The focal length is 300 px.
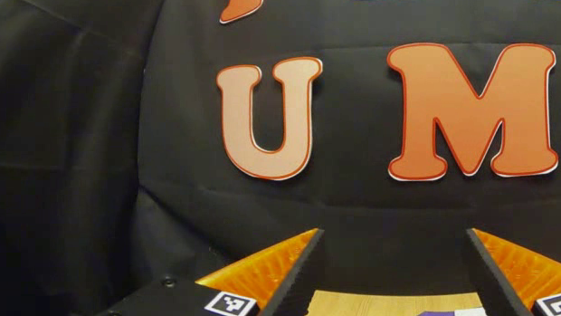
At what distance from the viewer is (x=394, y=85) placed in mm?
553

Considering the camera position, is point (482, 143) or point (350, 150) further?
point (350, 150)

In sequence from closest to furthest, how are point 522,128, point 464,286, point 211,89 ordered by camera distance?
1. point 522,128
2. point 464,286
3. point 211,89

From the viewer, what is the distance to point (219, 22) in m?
0.848

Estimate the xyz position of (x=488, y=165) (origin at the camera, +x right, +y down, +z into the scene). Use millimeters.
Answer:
(410, 33, 476)

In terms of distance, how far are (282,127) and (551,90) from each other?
0.632 metres

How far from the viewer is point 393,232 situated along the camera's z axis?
609 mm

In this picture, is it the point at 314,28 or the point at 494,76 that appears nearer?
the point at 494,76

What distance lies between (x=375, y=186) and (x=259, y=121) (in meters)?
0.341

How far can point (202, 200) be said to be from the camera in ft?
2.860

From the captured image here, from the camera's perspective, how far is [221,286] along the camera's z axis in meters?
0.111

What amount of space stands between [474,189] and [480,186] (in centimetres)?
1.3

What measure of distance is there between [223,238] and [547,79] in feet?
3.220

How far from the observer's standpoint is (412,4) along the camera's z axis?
0.526m

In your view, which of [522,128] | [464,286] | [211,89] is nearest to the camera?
[522,128]

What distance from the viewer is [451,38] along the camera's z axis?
48.1cm

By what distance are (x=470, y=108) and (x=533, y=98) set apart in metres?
0.144

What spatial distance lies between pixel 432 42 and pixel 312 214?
531 mm

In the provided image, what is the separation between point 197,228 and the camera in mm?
909

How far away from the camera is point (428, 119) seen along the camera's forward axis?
515mm

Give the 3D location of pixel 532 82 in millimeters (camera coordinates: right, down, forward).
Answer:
(494, -158, 396)

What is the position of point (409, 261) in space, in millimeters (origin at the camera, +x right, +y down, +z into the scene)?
(279, 297, 616)
